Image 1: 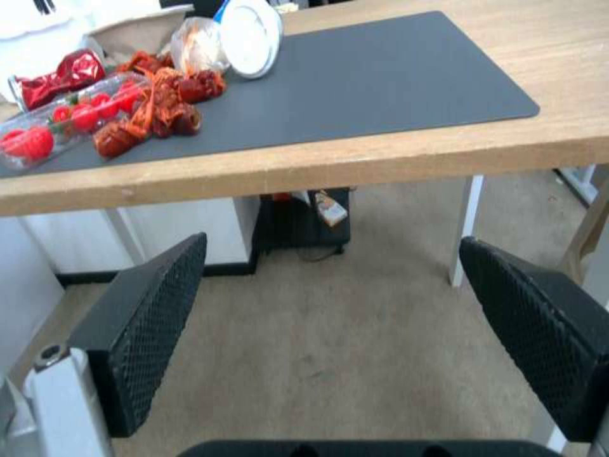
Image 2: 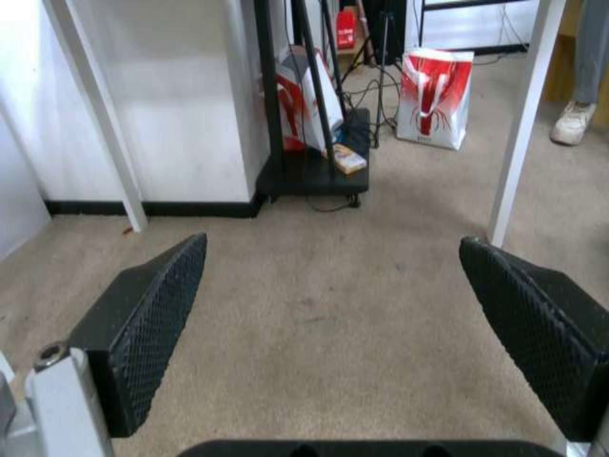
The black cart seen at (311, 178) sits 113.1 centimeters from the camera.
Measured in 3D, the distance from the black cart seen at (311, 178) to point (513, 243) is 65.7 centimeters.
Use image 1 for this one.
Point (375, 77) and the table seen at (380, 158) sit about 16.1 centimeters from each other.
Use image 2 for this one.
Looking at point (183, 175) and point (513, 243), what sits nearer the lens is point (513, 243).
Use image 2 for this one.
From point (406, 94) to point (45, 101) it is 141.7 centimeters.
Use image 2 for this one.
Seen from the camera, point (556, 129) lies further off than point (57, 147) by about 19.7 centimeters.
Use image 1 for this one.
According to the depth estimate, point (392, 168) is 26.9 centimeters from the camera.
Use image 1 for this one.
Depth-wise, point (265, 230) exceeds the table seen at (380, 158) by 106.9 centimeters.
